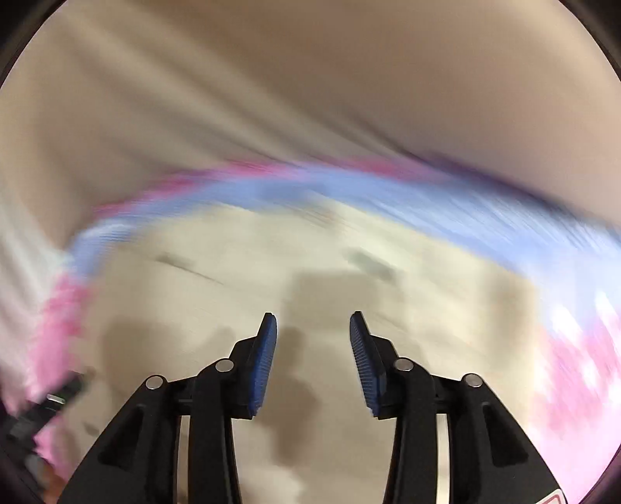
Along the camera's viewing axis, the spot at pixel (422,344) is 14.7 cm out.
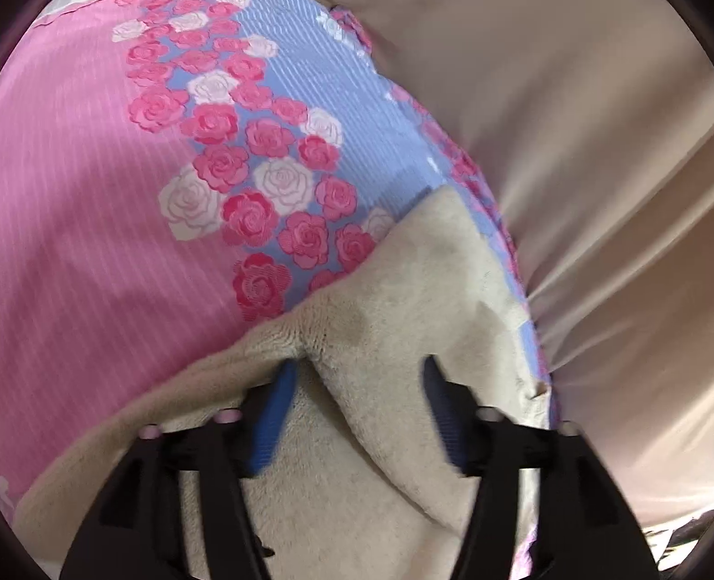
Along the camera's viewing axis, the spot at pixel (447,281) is 21.2 cm out.
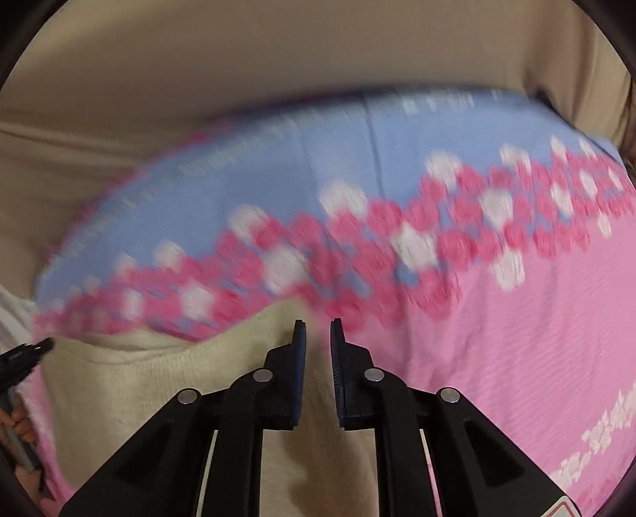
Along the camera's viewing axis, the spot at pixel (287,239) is 20.9 cm out.
